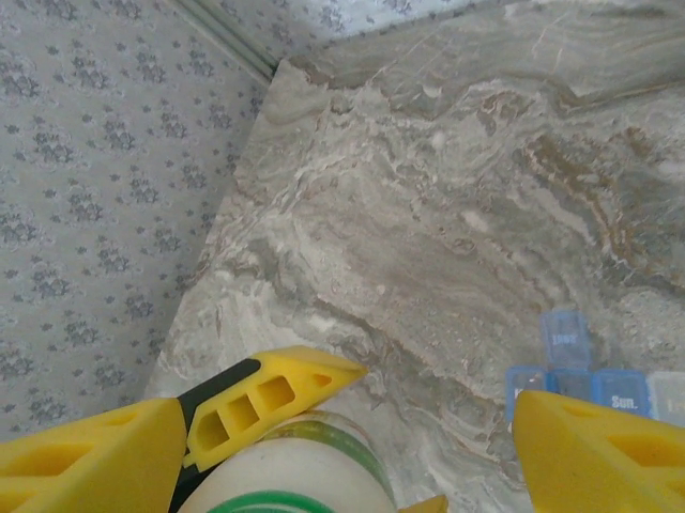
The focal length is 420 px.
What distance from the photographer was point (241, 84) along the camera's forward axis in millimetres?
744

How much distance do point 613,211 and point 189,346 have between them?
538mm

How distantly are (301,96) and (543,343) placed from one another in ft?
1.630

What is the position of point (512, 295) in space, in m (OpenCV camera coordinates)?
(0.139, 0.032, 0.345)

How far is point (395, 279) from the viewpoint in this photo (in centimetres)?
42.2

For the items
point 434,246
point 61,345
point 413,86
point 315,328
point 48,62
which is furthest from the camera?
point 61,345

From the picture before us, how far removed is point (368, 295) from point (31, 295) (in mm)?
468

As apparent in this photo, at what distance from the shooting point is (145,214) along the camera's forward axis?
0.656m

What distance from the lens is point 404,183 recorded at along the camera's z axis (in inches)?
17.98

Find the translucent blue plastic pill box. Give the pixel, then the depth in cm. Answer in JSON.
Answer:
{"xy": [583, 374], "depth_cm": 28.3}

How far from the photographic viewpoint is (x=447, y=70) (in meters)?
0.472

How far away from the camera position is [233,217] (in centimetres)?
64.0

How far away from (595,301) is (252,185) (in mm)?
488

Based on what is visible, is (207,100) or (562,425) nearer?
(562,425)

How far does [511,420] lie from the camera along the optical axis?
1.032 ft

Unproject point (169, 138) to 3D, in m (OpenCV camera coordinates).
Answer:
(-0.279, -0.190, 0.666)

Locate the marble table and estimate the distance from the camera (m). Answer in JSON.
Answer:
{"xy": [428, 213], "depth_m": 0.424}

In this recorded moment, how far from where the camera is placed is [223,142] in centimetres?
73.7

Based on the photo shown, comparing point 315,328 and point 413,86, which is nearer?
point 315,328
